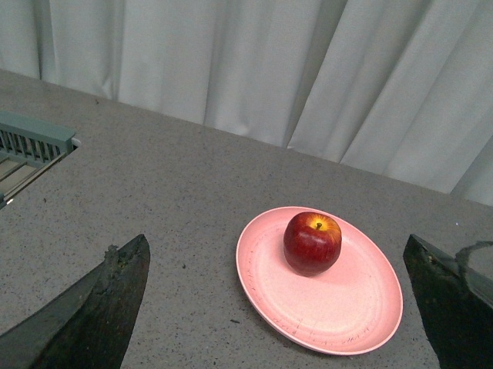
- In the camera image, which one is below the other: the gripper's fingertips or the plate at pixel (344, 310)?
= The plate at pixel (344, 310).
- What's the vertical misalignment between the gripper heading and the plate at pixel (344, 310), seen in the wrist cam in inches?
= down 10.3
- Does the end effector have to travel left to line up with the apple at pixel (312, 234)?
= No.
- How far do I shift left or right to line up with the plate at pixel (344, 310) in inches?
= right 4.5
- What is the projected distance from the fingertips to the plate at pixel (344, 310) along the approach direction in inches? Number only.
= 7.1
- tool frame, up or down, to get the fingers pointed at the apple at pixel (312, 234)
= down
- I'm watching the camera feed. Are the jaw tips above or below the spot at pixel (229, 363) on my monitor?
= Above.
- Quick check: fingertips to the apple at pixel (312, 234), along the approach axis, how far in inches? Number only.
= 8.8
